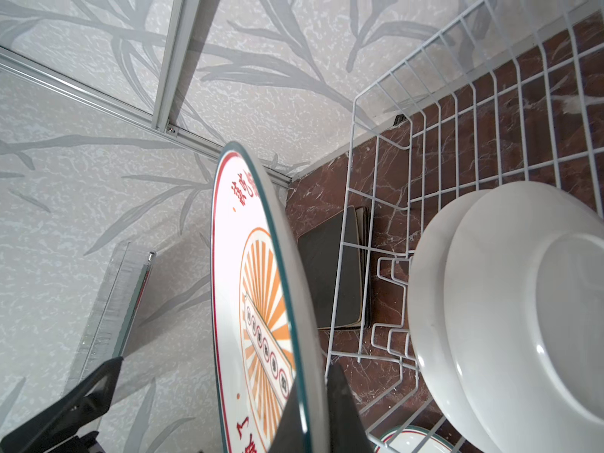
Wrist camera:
What's the distance to the spot at (74, 403) from the camera position? Give it in centimeters. No need to be exact. Answer in JSON. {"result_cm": 20}
I need the depth offset of the spot at (148, 137) relative to the spot at (560, 407), please. Give it in centimeters. No need to be exact. Answer in JSON. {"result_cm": 57}
Can you tell if the spot at (525, 270) is more than 30 cm away from the camera? Answer in JSON. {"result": false}
What is the distance between the camera and the spot at (457, 23)? Give it in centimeters. No need to be exact. Answer in JSON. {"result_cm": 35}
How far away from the viewer does the spot at (246, 371) sit? Give it in centimeters. No need to be exact. Answer in JSON. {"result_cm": 18}
